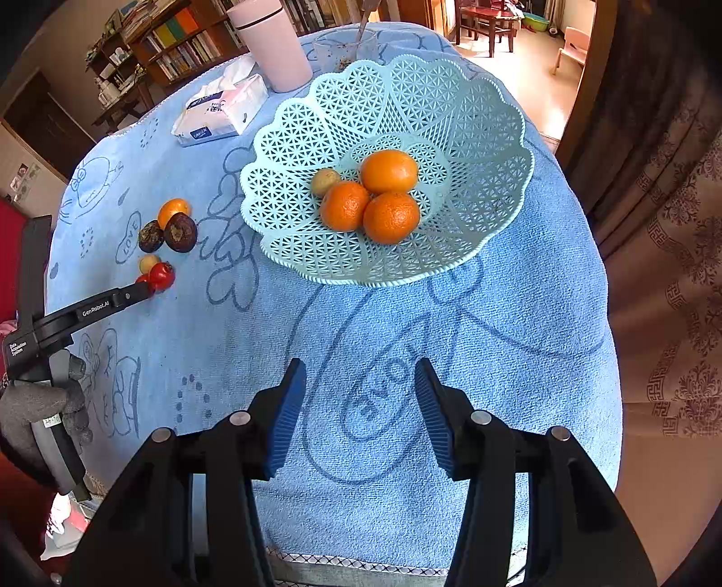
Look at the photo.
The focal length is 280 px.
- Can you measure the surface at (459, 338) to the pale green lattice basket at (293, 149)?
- I'd say 20.8 centimetres.
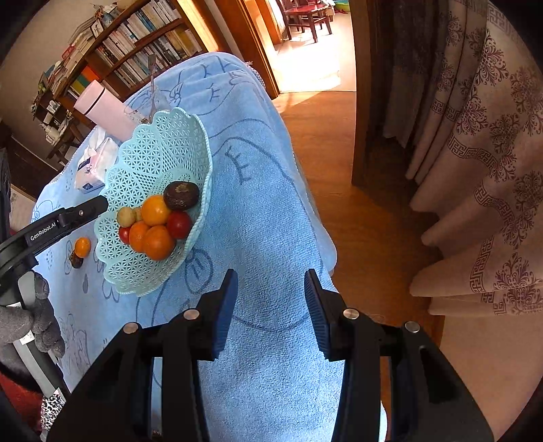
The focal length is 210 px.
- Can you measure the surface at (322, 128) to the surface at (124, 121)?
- I'd say 101.5 centimetres.
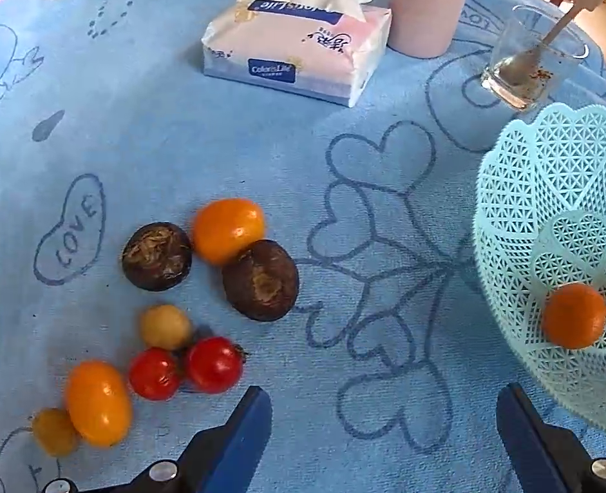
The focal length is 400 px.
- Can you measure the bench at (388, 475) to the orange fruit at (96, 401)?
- I'd say 15.0 centimetres.
